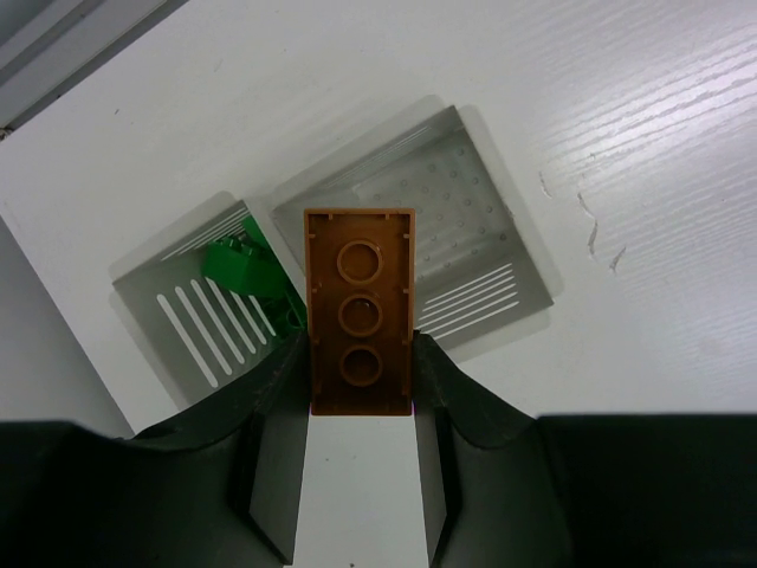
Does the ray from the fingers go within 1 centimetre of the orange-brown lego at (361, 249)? No.
